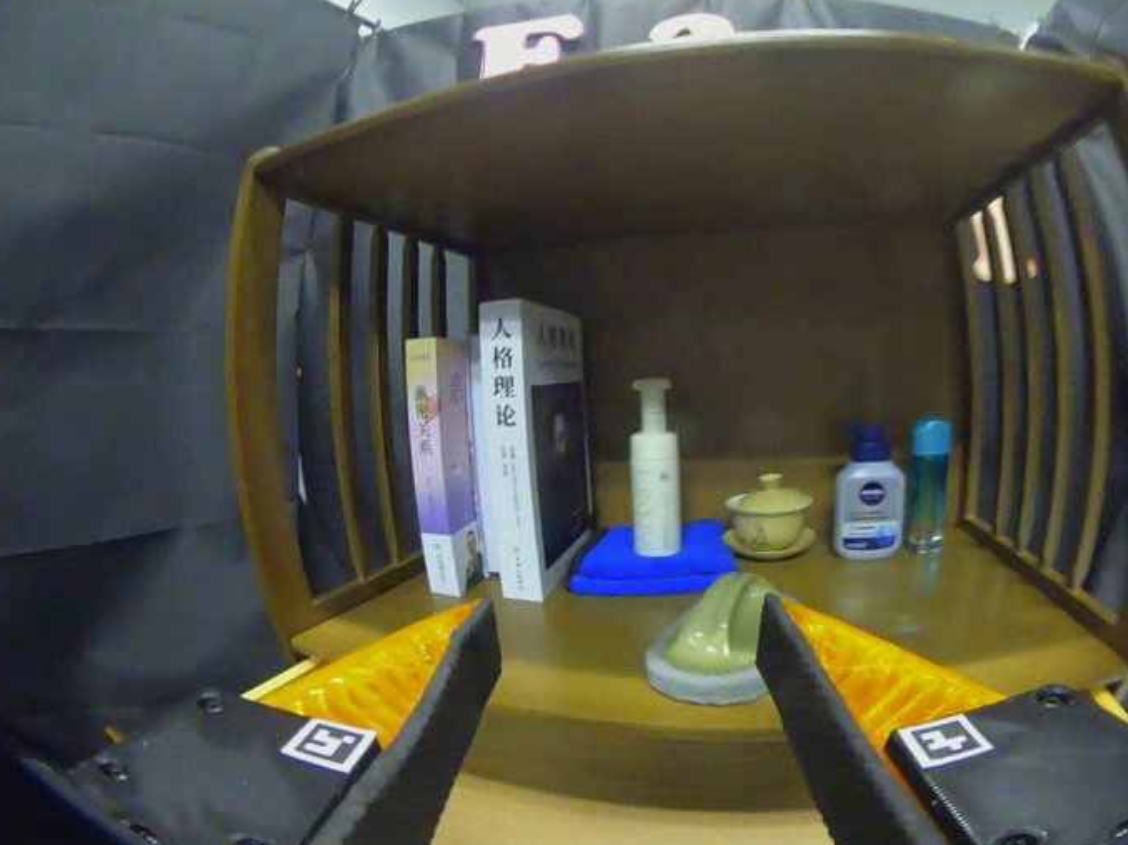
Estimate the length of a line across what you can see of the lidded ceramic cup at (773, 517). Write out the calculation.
Physical size: about 7.5 cm
Edge pixels: (728, 517), (810, 517)
Size in pixels = 810 - 728 = 82 px
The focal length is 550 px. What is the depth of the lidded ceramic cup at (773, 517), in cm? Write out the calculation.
Distance = focal length * physical size / size in pixels = 550 * 7.5 / 82 = 50.3 cm
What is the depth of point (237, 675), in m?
0.627
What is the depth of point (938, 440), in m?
0.430
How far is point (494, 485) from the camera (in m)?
0.409
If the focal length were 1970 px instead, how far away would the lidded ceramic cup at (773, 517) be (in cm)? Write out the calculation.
Distance = focal length * physical size / size in pixels = 1970 * 7.5 / 82 = 180.2 cm
